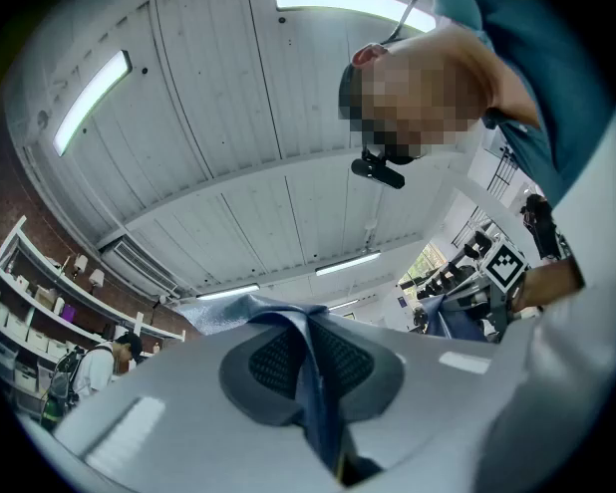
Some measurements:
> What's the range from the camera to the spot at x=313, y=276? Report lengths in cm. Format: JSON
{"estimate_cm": 336.7}
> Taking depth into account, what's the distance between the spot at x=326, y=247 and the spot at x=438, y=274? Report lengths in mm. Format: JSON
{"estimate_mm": 2197}
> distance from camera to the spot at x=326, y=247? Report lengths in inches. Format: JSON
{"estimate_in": 103.8}
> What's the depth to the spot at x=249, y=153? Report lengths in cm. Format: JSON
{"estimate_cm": 125.9}
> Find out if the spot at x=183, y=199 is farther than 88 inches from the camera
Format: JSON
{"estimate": false}
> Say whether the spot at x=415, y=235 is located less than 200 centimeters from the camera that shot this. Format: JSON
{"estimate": false}
